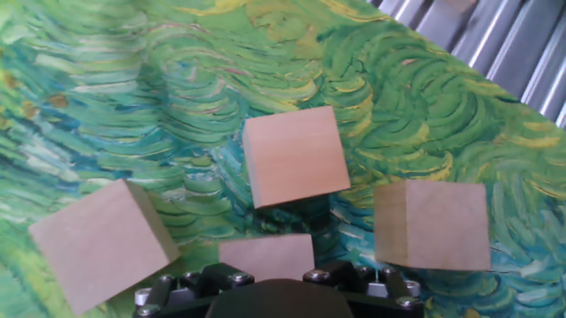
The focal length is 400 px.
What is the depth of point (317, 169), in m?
0.26
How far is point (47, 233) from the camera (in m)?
0.23
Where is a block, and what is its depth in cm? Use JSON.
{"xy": [103, 239], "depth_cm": 23.1}
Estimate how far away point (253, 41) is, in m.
0.33
